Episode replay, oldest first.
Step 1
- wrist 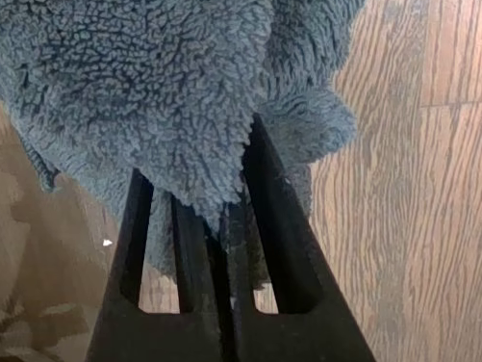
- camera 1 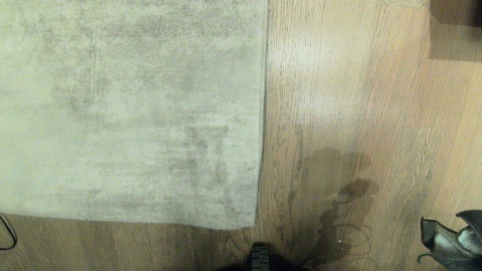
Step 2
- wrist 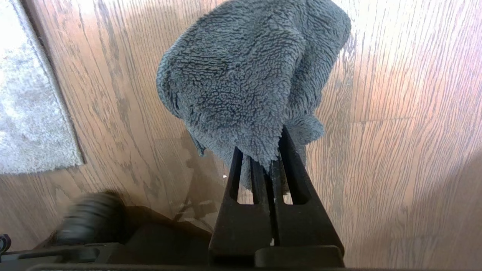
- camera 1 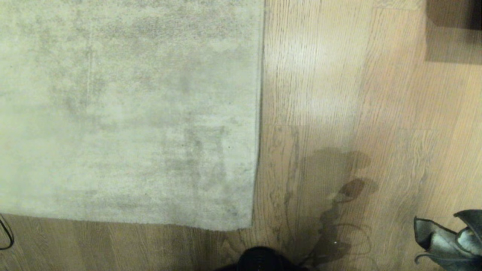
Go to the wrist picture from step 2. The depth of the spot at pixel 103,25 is 0.397 meters.
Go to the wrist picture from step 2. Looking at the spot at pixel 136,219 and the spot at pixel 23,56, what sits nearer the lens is the spot at pixel 23,56.
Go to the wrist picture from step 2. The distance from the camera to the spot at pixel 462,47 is 0.414 meters.
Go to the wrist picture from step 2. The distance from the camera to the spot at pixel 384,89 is 0.442 meters.
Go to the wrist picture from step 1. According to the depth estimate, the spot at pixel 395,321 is 0.584 meters from the camera.
